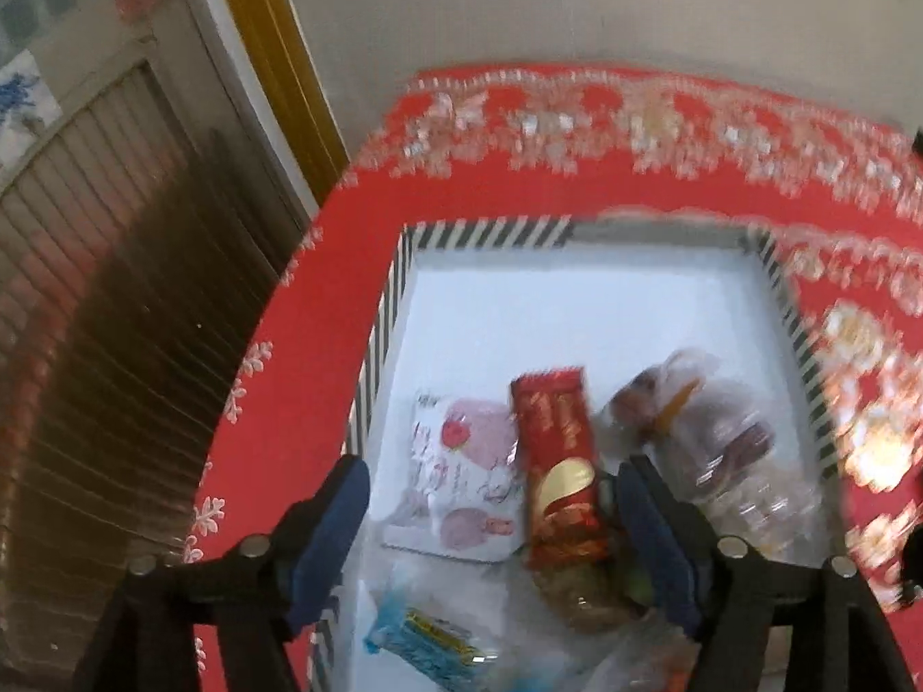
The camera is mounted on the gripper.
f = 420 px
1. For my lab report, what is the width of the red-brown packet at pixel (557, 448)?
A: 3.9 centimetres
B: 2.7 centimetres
B
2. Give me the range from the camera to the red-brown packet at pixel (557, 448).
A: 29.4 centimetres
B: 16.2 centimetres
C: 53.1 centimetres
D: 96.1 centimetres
B
